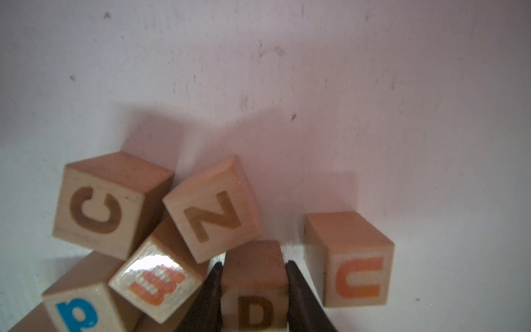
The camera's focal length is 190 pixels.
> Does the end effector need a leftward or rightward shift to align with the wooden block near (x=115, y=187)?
My answer: left.
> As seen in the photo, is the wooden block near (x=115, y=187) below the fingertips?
No.
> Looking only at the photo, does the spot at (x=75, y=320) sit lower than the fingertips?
Yes.
